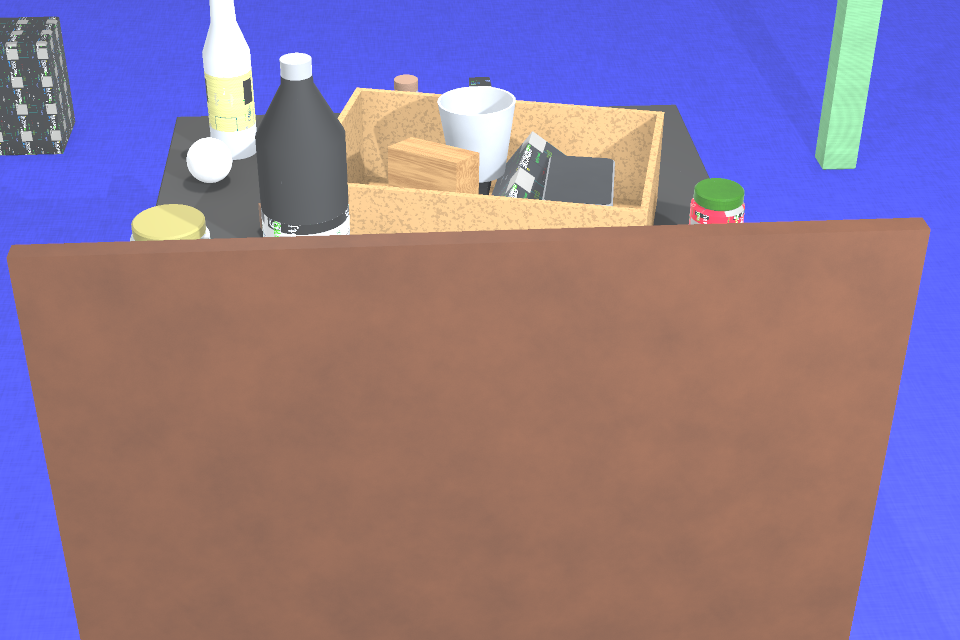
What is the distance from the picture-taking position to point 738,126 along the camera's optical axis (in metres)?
3.752

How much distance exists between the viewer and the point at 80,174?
11.461ft

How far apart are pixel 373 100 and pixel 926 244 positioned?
0.828m

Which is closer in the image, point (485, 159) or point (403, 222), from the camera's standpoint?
point (403, 222)

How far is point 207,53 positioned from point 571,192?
0.533 m

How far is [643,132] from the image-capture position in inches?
69.00

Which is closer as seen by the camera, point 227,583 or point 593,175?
point 227,583

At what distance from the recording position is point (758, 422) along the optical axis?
1.243 meters

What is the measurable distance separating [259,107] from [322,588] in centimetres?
268.3

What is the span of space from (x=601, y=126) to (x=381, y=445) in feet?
2.208

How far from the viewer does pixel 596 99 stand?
388.9 centimetres

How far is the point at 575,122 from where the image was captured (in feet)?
5.778

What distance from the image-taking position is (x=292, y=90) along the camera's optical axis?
138.0cm

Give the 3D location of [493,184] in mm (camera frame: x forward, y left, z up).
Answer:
(1826, -17, 171)

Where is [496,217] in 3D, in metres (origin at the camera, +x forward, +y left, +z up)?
(1.561, -0.018, 0.110)

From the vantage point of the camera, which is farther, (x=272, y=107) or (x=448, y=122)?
(x=448, y=122)

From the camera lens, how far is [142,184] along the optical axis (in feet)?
11.325

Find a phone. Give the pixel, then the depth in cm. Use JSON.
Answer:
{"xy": [580, 180], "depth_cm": 164.0}

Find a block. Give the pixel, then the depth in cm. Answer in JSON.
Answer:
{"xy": [433, 167], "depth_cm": 164.7}
